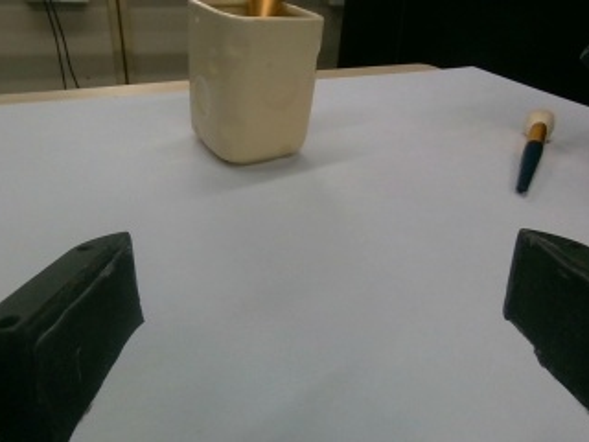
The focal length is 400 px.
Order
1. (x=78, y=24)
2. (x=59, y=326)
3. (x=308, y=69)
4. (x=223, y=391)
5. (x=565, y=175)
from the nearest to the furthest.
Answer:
1. (x=59, y=326)
2. (x=223, y=391)
3. (x=308, y=69)
4. (x=565, y=175)
5. (x=78, y=24)

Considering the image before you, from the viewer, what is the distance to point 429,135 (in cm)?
42.1

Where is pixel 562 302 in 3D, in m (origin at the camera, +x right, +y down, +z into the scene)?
(0.052, 0.016, 0.078)

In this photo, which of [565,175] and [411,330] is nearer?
[411,330]

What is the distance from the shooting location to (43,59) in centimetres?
121.5

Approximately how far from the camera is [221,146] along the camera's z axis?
30.4cm

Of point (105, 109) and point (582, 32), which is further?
point (582, 32)

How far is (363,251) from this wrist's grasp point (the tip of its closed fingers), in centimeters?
14.1

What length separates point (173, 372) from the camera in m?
0.166

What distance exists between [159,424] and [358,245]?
0.152 m

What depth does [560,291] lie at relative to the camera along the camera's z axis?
0.079 m

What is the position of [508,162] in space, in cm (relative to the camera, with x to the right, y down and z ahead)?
(20.5, -5.5, 38.7)

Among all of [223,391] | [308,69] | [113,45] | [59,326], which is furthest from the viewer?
[113,45]

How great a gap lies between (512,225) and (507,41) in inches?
42.72

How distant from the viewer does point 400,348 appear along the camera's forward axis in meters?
0.192

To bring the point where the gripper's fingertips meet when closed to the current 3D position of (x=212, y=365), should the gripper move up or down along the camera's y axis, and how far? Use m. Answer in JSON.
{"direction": "down", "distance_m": 0.055}

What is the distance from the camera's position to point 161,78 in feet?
4.945

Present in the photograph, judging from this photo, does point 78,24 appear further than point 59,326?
Yes

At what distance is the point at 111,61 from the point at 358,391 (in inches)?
58.70

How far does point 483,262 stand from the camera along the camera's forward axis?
25.6cm

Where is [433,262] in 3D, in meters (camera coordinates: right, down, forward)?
(0.086, 0.026, 0.249)

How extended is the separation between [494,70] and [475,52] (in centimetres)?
9.3

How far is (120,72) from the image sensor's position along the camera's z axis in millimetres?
1391

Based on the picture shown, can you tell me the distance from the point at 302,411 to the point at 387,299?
0.082 meters

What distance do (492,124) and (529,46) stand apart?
818 mm

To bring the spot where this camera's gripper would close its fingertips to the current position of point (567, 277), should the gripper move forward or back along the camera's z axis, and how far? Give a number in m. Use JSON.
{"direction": "back", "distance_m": 0.037}

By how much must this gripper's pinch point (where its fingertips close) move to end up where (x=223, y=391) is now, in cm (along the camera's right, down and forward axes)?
(-3.5, 6.3, 4.9)
